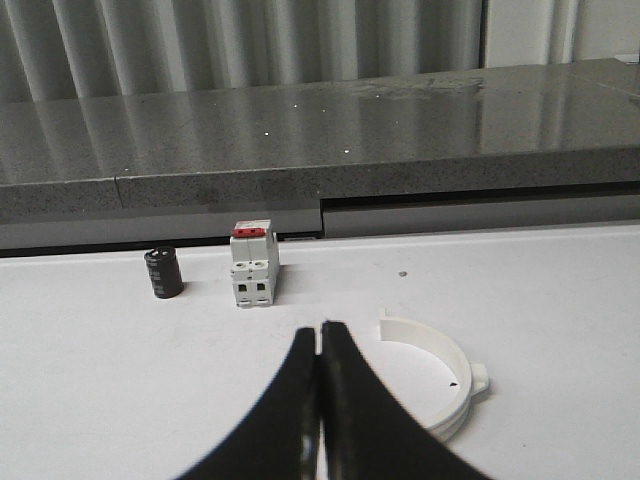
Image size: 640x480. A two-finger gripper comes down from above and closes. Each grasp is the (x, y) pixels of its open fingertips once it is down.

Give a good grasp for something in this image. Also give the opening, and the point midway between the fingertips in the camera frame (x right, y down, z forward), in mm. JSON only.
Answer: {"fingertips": [[142, 289], [188, 267]], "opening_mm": 53, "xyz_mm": [-155, 51, 509]}

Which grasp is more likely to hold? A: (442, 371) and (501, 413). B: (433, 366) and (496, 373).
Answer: B

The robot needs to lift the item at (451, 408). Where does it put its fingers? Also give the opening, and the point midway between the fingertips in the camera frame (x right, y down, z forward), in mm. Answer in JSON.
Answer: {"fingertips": [[431, 364], [470, 357]], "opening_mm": 31, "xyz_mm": [104, 102, 381]}

